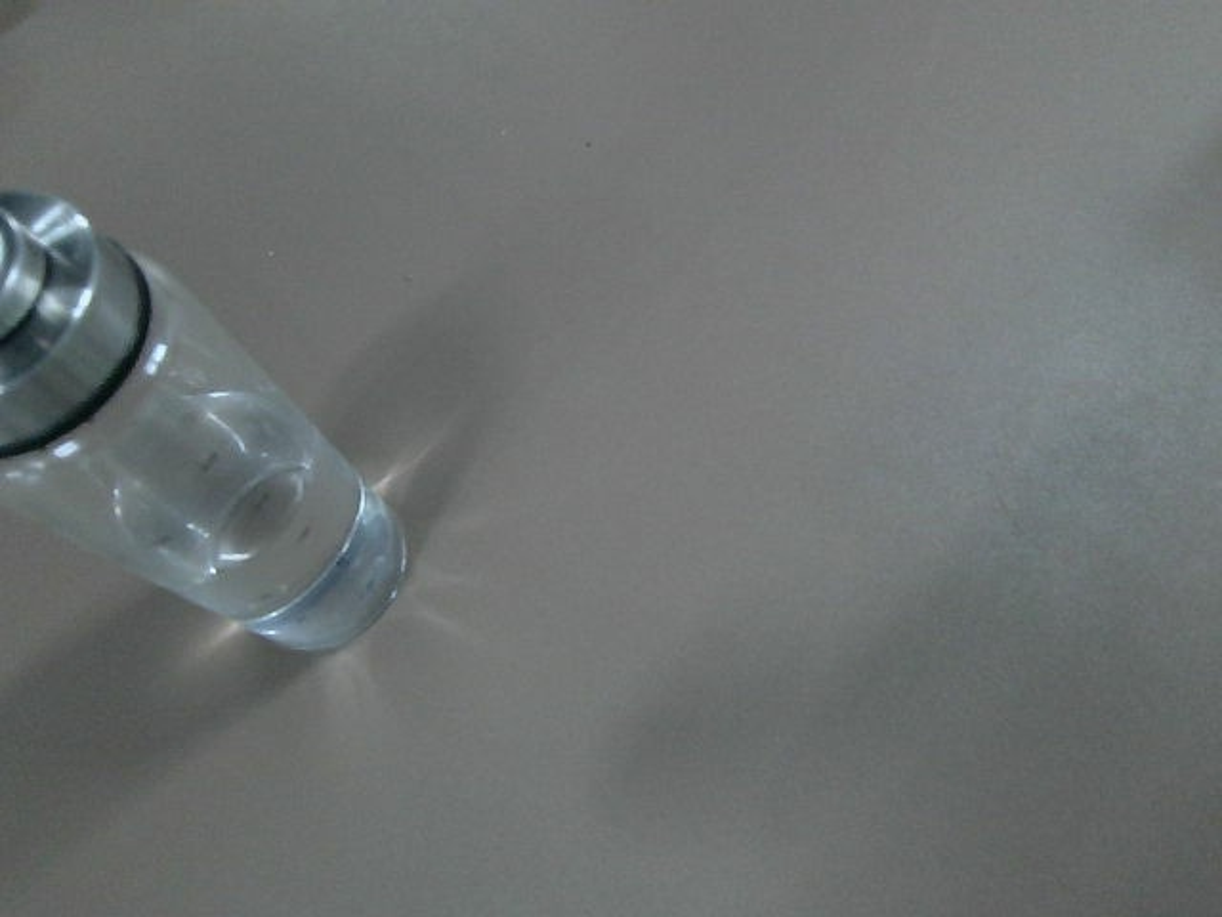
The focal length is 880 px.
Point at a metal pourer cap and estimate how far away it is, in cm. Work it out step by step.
Position in the image: (73, 304)
Opposite edges: (74, 209), (74, 426)
Size in the image = 426 − 209 = 217 px
Real size ≈ 4.2 cm
Distance from the camera = focal length × real size / size in the image = 880 × 4.2 / 217 = 17.0 cm
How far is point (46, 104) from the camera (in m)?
0.421
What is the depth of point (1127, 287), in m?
0.320
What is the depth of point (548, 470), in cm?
31.7
